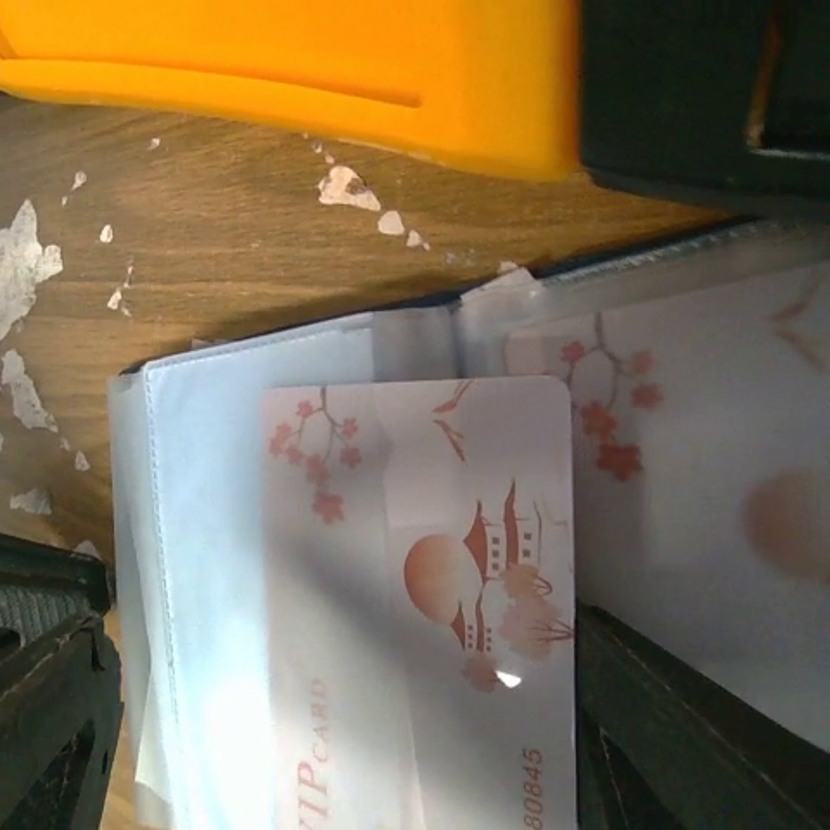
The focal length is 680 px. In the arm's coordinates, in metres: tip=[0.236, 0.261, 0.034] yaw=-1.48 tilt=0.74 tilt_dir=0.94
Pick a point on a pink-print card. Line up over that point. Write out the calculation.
Pink-print card: pixel (419, 517)
Where the gripper would land: (366, 636)
Gap right in the picture ≈ 0.010 m
Gap up in the picture ≈ 0.018 m
Picture right, in the arm's axes = (cos(yaw), sin(yaw)) = (cos(-1.48), sin(-1.48)) = (0.091, -0.996)
Picture up, in the arm's axes = (-sin(yaw), cos(yaw)) = (0.996, 0.091)
Move = gap right × picture right + gap up × picture up = 0.010 × (0.091, -0.996) + 0.018 × (0.996, 0.091) = (0.019, -0.008) m
Target = tip + move = (0.236, 0.261) + (0.019, -0.008) = (0.255, 0.253) m
Length of the move = √(0.019² + (-0.008)²) = 0.021 m
Lined up to begin with (within 0.02 m)? 0.021 ≥ 0.02, so no
